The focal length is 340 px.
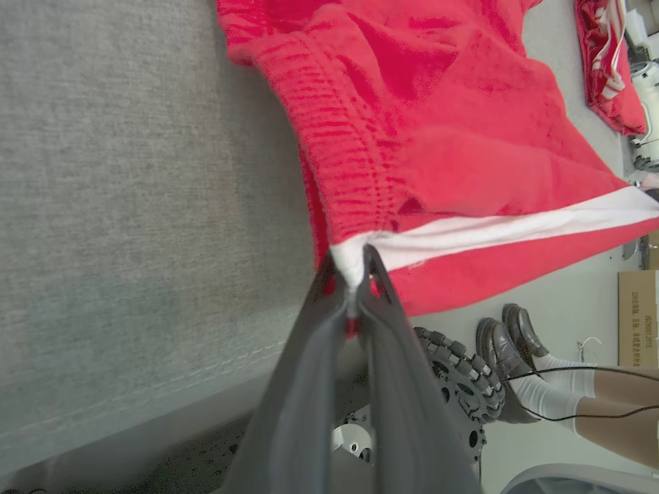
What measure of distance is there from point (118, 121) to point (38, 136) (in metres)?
0.022

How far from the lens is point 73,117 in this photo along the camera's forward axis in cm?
10.1

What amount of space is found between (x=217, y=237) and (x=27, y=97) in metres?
0.070

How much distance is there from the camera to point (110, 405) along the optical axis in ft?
0.395

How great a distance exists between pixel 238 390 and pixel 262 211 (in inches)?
3.11

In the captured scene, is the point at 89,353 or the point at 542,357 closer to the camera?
the point at 89,353

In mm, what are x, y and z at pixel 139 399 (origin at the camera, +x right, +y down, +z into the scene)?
(-70, 56, 125)

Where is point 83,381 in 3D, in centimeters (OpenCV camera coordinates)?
(-8.2, 4.5, 11.4)

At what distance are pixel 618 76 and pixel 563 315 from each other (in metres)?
0.993

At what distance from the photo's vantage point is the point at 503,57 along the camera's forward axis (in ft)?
0.695

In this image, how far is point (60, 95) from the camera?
9.9cm

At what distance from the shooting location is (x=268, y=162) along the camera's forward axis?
0.139 m

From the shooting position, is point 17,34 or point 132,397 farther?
point 132,397

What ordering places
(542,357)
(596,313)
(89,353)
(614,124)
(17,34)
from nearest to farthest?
(17,34) → (89,353) → (614,124) → (542,357) → (596,313)

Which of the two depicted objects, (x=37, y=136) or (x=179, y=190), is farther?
(x=179, y=190)

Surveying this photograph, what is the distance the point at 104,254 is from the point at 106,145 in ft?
0.115

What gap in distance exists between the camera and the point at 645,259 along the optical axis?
1.814 metres

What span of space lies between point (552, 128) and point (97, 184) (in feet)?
0.907

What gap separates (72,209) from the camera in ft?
0.340

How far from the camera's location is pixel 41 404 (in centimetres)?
10.8

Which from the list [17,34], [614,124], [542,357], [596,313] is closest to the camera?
[17,34]

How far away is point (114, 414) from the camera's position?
0.122 metres

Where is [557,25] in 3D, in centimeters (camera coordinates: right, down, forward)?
(24.7, -24.0, 33.7)
